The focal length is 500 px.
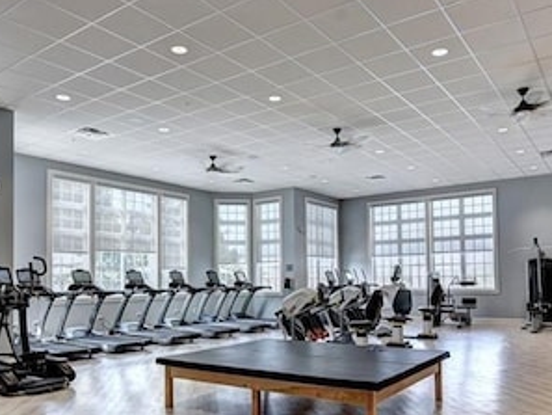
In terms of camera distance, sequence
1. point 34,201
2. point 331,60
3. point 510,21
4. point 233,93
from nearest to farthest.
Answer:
point 510,21
point 331,60
point 233,93
point 34,201

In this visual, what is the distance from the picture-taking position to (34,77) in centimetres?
612

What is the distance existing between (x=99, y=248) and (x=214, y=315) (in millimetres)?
3280

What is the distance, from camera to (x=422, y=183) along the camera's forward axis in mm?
12777

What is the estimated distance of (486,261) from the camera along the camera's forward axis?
12623 mm

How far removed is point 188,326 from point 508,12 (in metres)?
8.45

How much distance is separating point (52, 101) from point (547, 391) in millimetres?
6853

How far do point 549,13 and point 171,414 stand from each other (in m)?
4.89

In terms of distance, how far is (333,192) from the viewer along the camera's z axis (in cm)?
1407

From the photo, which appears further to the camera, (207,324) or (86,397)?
(207,324)

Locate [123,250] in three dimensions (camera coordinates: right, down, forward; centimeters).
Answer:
(-329, 98, 1102)

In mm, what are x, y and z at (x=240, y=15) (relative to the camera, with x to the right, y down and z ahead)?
(-304, -1673, 4692)

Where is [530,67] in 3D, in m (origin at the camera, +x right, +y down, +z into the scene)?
(2.88, -1.55, 5.73)

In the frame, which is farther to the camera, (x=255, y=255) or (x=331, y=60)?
(x=255, y=255)

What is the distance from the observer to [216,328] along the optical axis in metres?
10.3

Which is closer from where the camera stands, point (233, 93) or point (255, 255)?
point (233, 93)

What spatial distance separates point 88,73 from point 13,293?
273cm

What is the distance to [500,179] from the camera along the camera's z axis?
492 inches

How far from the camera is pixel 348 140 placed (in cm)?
873

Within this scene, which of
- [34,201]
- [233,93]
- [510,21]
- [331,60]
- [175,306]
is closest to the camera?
[510,21]

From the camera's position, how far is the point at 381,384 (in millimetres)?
3446

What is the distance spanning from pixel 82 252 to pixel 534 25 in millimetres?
8739

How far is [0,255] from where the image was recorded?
6950 mm
